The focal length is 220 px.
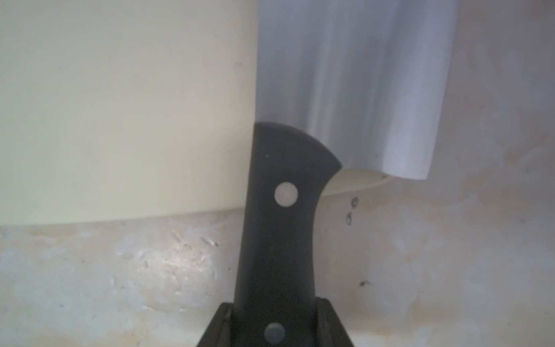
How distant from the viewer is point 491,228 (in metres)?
0.099

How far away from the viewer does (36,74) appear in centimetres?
7.9

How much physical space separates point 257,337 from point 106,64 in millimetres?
103

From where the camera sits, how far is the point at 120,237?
3.65 inches

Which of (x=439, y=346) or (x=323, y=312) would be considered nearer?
(x=323, y=312)

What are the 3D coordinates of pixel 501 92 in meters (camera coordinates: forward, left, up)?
(0.089, -0.086, 0.029)

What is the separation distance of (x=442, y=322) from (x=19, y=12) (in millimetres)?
205

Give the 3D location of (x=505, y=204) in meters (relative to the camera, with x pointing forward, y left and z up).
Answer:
(0.097, -0.095, -0.012)

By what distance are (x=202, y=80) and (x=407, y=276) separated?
114mm

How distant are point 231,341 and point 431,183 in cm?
9.4

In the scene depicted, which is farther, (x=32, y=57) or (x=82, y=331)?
(x=82, y=331)

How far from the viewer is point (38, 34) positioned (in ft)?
0.253

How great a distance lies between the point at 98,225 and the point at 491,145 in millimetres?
163

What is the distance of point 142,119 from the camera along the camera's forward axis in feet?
0.275

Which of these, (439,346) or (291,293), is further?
(439,346)

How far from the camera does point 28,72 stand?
7.9cm

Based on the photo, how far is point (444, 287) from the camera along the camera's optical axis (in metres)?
0.102

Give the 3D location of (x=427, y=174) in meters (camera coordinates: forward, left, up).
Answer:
(0.090, -0.059, 0.000)

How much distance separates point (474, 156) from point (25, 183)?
0.595 ft

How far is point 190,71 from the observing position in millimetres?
82

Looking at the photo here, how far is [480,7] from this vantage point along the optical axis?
0.084 meters
